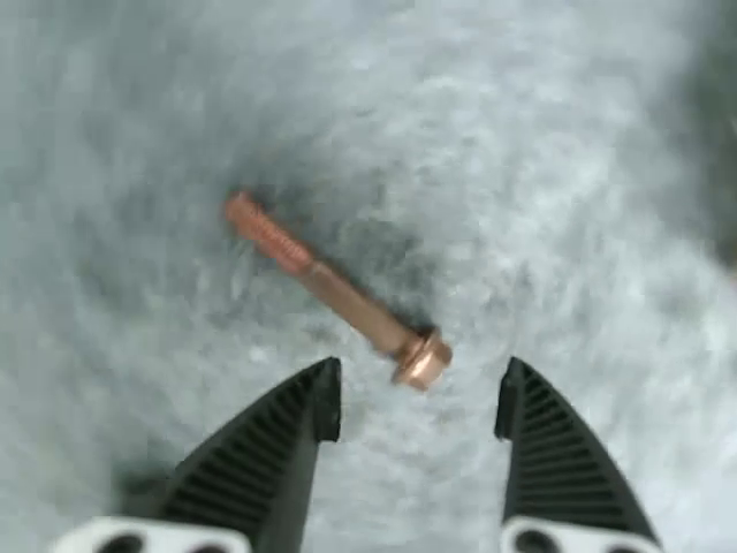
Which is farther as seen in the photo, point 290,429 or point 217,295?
point 217,295

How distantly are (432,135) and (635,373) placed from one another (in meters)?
0.089

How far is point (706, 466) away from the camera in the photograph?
0.505ft

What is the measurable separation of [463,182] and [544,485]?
0.082 metres

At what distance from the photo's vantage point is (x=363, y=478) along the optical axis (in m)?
0.167

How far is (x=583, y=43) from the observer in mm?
131

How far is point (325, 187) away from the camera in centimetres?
14.5

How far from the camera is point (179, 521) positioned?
0.075 meters

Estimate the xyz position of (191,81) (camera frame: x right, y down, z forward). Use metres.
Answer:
(-0.051, -0.053, 0.141)

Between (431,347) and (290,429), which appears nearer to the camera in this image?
(290,429)

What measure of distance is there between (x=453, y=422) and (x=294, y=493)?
7.7cm

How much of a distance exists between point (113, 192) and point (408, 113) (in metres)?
0.088

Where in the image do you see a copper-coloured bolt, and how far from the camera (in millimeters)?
(328, 289), 146 millimeters

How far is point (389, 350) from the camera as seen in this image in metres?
0.150

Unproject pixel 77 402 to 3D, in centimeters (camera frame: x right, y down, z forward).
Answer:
(-9.9, 4.1, 17.0)

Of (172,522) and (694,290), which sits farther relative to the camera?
(694,290)

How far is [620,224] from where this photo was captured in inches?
5.52

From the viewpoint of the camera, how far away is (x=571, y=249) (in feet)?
0.468
